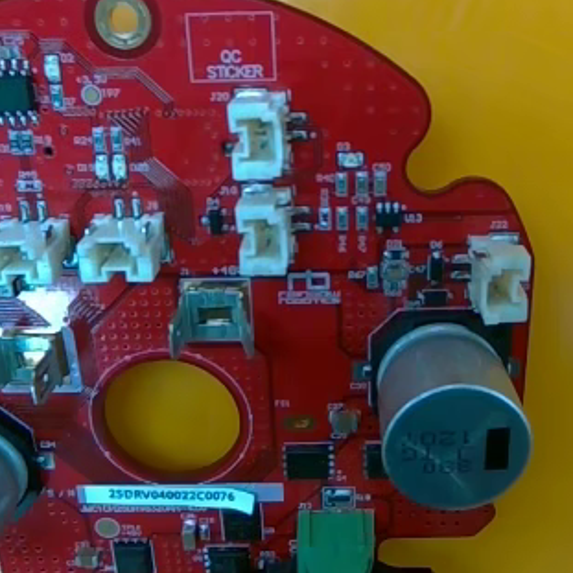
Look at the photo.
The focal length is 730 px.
Q1. How far is the white connector at (500, 260) to the circuit board at (264, 199) in centimeters? Answer in JSON.
A1. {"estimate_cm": 2.9}

Q2. How long is the white connector at (500, 260) at its longest point in centimeters? Answer in JSON.
A2. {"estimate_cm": 1.0}

